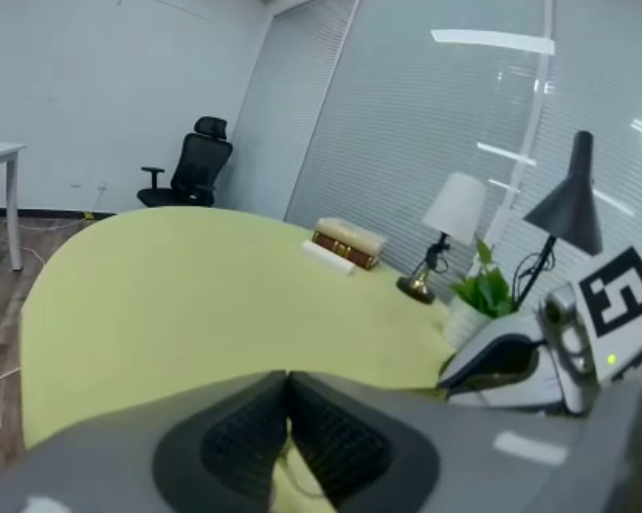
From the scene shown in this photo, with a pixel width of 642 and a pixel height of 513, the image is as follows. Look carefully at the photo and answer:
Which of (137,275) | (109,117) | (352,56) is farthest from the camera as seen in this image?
(109,117)

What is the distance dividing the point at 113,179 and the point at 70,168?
432mm

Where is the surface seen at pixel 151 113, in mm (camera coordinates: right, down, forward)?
(-1514, -1339, 1588)

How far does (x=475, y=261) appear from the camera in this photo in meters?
0.838

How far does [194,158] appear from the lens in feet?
6.109

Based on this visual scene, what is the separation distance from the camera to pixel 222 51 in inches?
66.68

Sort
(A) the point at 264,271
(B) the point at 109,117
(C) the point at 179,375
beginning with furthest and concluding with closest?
(B) the point at 109,117 > (A) the point at 264,271 > (C) the point at 179,375

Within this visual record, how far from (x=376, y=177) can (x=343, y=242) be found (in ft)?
1.697

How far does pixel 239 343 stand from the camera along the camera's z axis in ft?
0.874

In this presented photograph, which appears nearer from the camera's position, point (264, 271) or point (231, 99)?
point (264, 271)

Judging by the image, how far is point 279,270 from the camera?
0.514m

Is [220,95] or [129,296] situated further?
[220,95]

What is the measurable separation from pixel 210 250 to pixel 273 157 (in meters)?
1.378

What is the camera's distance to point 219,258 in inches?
17.85

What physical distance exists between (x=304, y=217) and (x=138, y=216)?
1025 millimetres

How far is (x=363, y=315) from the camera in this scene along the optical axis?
468mm

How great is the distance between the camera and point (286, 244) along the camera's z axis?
711 millimetres

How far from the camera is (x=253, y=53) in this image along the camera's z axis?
186.7 centimetres

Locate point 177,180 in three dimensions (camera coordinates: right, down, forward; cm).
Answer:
(-133.1, -72.9, 187.2)

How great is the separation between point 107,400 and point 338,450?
0.202m

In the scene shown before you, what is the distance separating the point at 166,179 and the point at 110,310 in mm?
2351

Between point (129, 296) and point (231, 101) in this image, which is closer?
point (129, 296)

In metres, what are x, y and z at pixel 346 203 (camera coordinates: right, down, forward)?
(0.139, -0.279, 1.228)
